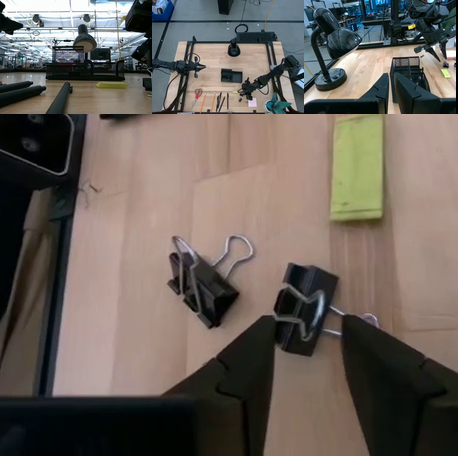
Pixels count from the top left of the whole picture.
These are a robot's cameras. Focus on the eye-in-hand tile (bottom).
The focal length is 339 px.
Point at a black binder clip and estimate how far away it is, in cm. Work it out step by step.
Location: (303, 307)
Endpoints: (302, 355), (315, 267)
Span in pixels = sqrt((315 - 302)^2 + (355 - 267)^2) = 89 px
Physical span ≈ 3.4 cm
Distance from the camera = focal length * physical span / span in pixels = 339 * 3.4 / 89 = 13.0 cm
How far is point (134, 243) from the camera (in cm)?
18.1
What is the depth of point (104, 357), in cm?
17.4
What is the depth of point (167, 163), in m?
0.182
